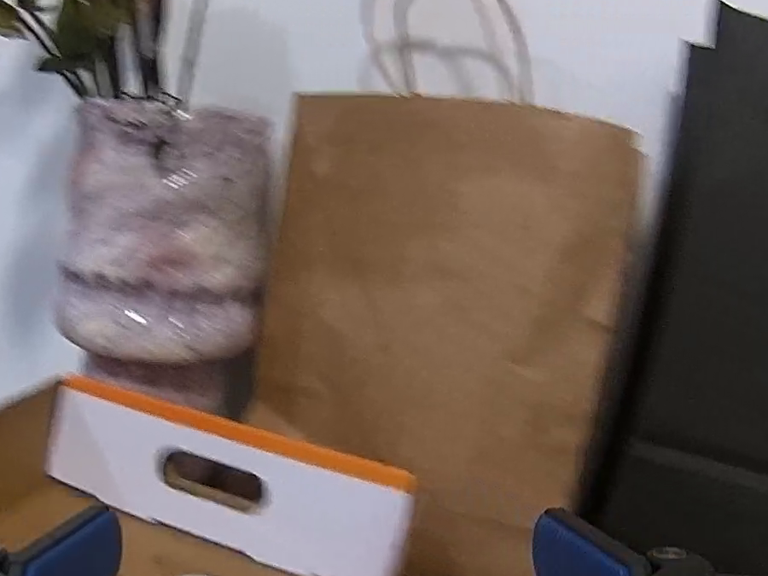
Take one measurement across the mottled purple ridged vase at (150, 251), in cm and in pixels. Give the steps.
Actual size ≈ 12.4 cm
Edge pixels: (66, 243), (266, 264)
Size in the image = √((266 - 66)² + (264 - 243)²) = 201 px
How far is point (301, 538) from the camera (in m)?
0.338
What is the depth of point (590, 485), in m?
0.313
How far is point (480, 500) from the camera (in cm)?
33.0
